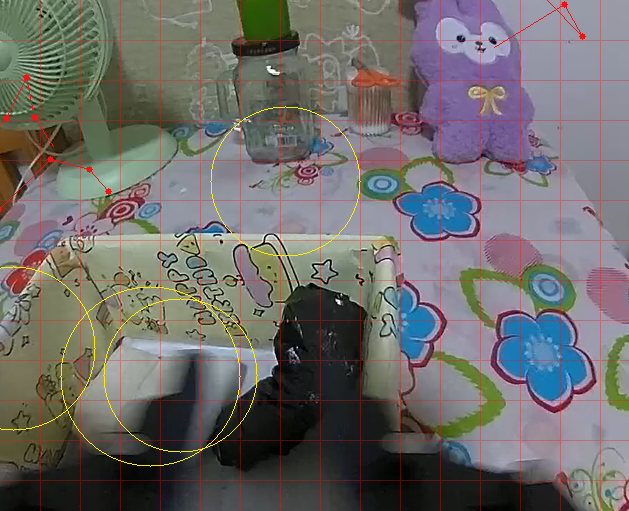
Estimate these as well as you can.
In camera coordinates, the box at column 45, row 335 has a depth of 204 millimetres.
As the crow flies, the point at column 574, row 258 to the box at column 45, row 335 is 401 millimetres.
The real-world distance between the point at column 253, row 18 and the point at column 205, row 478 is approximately 400 millimetres.
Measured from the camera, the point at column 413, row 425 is 231 millimetres away.
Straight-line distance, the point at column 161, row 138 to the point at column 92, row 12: 227 millimetres.
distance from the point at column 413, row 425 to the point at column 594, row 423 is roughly 123 millimetres
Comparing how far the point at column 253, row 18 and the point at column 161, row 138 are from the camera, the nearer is the point at column 253, row 18.
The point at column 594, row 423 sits 212 millimetres from the camera.
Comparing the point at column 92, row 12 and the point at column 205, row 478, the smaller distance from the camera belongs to the point at column 205, row 478.
